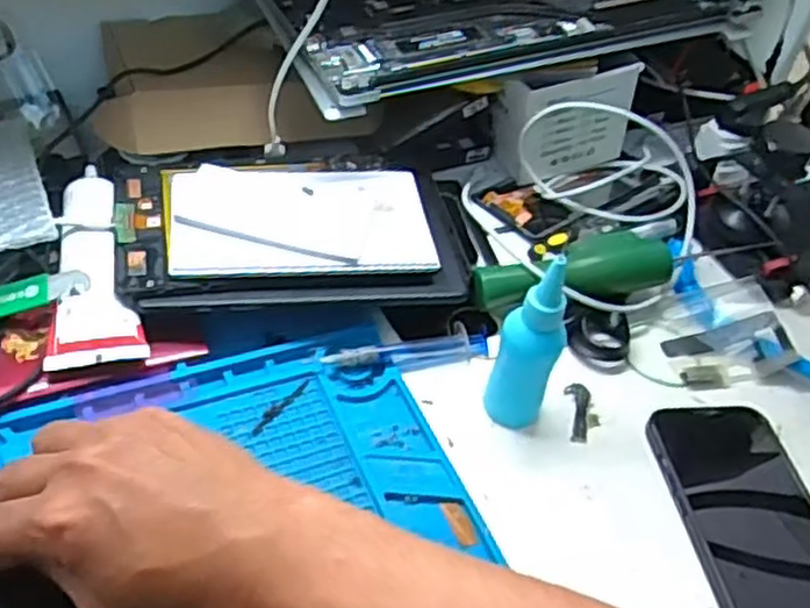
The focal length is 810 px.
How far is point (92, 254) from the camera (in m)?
0.51
